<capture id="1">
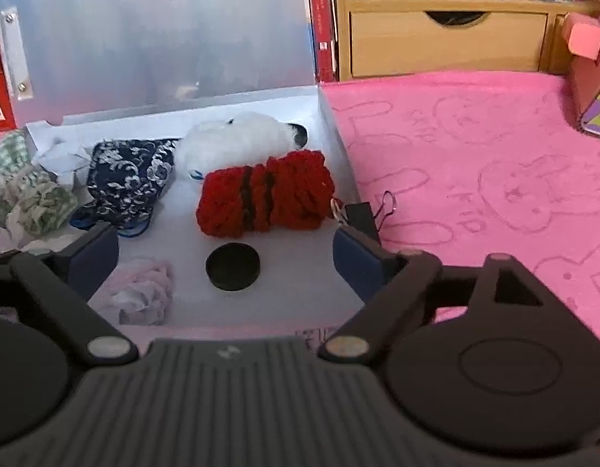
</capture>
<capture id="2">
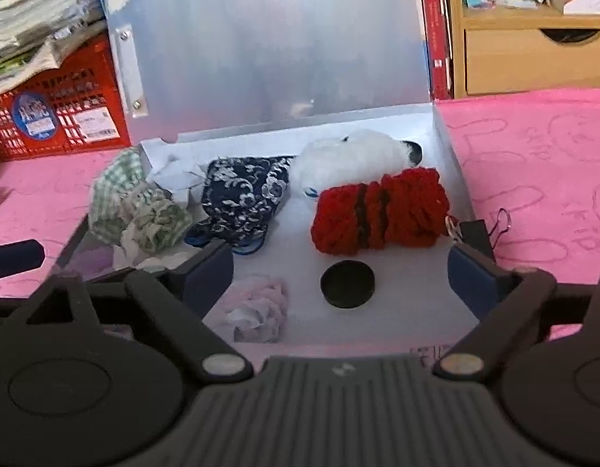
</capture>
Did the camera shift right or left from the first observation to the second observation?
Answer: left
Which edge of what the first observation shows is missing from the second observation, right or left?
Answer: right
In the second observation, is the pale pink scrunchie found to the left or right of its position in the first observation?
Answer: right
